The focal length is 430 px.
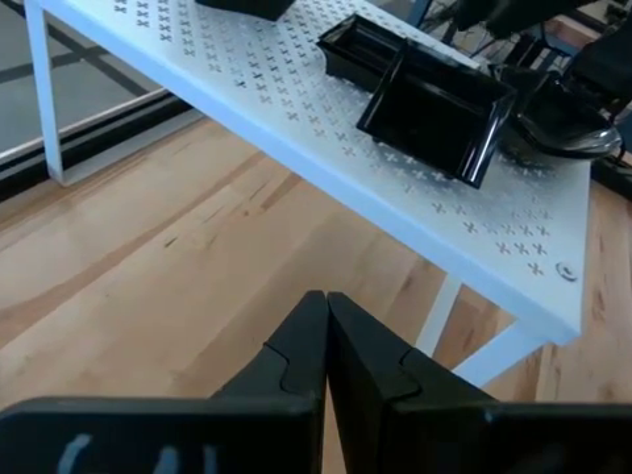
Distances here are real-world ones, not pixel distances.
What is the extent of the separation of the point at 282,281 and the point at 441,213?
0.168 m

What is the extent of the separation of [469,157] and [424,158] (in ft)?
0.067

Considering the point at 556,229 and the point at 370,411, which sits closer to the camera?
the point at 370,411

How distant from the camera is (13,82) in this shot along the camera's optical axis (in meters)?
1.545

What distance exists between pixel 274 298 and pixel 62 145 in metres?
0.205

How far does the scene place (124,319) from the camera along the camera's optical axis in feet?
0.873

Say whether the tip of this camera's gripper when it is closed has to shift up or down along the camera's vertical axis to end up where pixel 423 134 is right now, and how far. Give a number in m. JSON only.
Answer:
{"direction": "up", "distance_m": 0.070}

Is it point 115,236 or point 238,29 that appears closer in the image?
point 238,29

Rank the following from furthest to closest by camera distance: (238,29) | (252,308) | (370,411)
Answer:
(252,308) → (238,29) → (370,411)

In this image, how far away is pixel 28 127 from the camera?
1.425 metres

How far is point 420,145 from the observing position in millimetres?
207

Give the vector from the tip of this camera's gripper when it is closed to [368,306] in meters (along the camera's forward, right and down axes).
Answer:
(0.234, 0.037, 0.035)

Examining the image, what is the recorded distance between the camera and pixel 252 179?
0.396 meters

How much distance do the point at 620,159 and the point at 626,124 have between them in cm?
135.3

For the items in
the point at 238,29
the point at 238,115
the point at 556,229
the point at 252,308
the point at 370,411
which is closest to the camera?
the point at 370,411

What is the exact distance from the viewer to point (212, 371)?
0.264 m

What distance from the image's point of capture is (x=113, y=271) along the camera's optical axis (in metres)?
0.285

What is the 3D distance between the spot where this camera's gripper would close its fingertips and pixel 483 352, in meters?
0.122

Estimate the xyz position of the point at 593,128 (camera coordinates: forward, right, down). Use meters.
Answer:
(0.236, 0.148, -0.058)

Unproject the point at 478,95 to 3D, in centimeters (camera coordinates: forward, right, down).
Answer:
(21.6, 8.0, -7.0)

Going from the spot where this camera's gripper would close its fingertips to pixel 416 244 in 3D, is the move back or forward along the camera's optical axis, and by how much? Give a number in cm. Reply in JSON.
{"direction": "forward", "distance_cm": 7.4}

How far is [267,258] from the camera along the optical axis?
0.341m

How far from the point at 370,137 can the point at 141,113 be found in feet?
0.840

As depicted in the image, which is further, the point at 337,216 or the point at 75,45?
the point at 75,45

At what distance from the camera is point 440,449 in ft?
0.154

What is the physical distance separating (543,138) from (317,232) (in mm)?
201

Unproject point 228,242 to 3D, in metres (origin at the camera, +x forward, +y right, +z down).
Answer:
(0.337, -0.070, 0.005)
